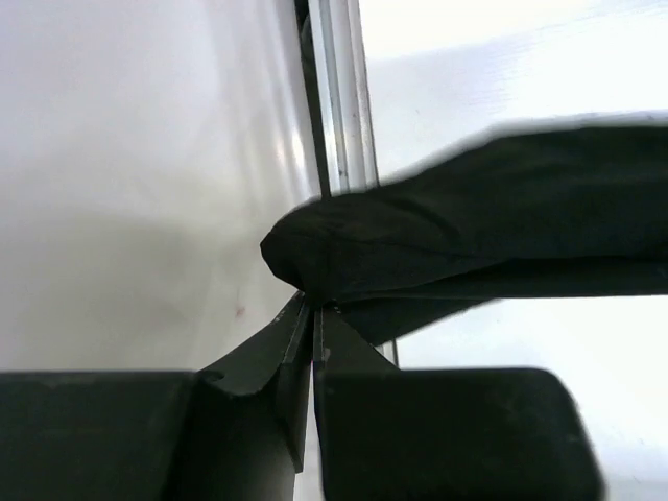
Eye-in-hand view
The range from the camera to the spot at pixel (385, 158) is 34.3 centimetres.
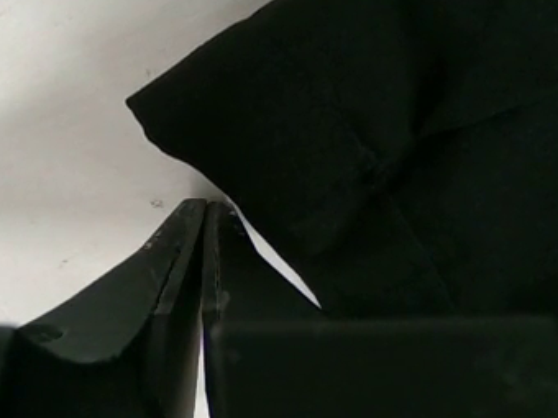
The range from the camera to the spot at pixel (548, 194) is 12.7 centimetres.
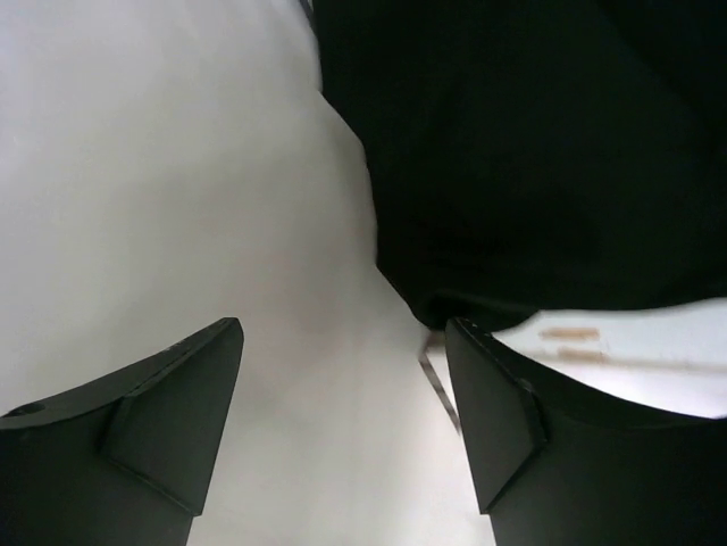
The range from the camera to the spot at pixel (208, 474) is 12.0 centimetres.
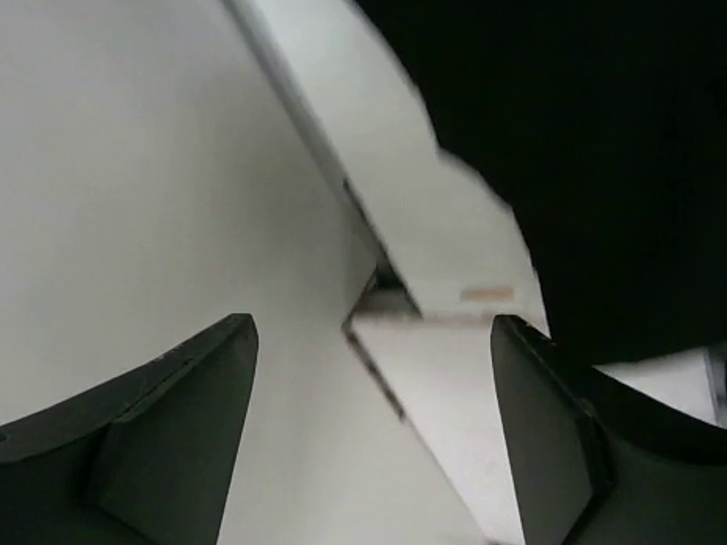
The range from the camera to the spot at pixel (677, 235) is 21.3 centimetres.
